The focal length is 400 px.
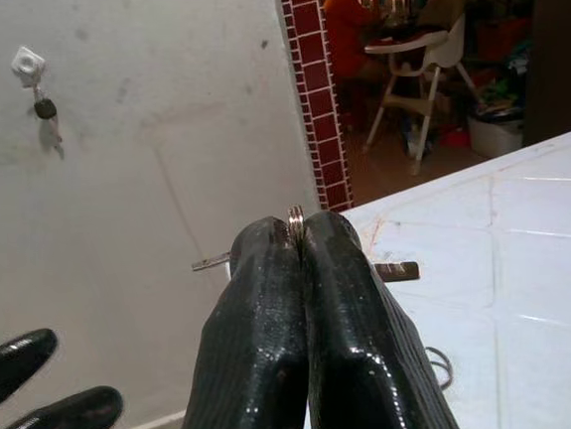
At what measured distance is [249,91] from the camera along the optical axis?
755 millimetres

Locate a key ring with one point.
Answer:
(296, 217)

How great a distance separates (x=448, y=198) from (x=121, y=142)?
585mm

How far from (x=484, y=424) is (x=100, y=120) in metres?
0.72

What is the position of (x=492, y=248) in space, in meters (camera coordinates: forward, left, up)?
(0.347, -0.176, -0.029)

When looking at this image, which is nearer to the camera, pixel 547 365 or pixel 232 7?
pixel 547 365

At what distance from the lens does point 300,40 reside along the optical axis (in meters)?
0.72

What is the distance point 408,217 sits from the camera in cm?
42.0

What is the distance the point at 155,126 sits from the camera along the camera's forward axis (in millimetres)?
746

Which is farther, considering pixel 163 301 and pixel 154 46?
pixel 163 301

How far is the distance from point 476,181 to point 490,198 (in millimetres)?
43

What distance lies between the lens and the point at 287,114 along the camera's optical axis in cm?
78.7

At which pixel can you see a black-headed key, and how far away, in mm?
[47,110], 681 mm

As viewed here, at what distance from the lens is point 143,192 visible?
31.30 inches

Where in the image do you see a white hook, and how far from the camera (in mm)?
(28, 62), 674 mm

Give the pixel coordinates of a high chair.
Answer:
(422, 71)

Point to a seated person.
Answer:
[349, 22]

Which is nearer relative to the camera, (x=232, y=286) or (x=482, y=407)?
(x=232, y=286)

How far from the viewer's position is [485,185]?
44.6 cm

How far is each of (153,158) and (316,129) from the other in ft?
1.06

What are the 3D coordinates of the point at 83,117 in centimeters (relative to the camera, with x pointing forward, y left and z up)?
(70.6, 36.3, 17.4)

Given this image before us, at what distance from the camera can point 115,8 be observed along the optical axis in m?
0.66
